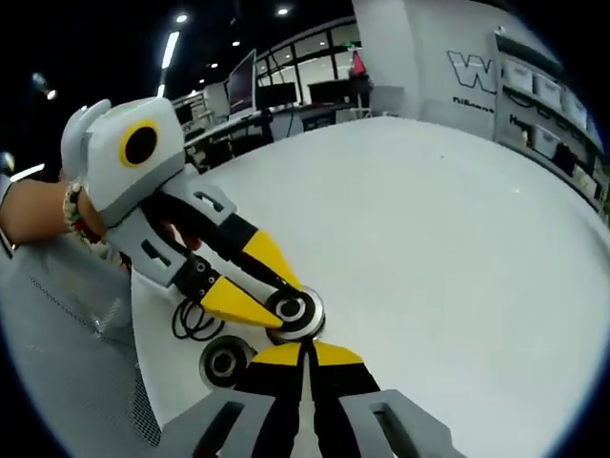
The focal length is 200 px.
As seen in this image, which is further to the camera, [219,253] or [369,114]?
[369,114]

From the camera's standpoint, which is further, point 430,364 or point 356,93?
point 356,93

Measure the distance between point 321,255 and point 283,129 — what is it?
2011mm

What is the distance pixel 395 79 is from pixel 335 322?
8.016 feet

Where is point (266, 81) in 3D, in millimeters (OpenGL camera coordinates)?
(-940, 3675, -3472)

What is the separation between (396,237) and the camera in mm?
188

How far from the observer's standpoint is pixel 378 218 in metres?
0.21

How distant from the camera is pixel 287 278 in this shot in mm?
125

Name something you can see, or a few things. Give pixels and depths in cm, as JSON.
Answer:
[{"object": "metal wheel", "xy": [294, 311], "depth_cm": 12.2}]

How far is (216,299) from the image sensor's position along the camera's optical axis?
9.8 centimetres

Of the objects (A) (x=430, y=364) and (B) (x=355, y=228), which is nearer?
(A) (x=430, y=364)

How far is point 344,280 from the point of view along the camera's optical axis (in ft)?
0.53

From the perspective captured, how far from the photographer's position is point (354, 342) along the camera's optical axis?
0.12 m

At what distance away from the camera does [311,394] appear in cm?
9.7

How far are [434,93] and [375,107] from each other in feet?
2.41

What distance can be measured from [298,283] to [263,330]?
48mm

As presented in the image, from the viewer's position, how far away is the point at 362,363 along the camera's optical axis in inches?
2.97

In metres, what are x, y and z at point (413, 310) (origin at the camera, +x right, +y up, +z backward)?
(0.077, -0.050, -0.127)
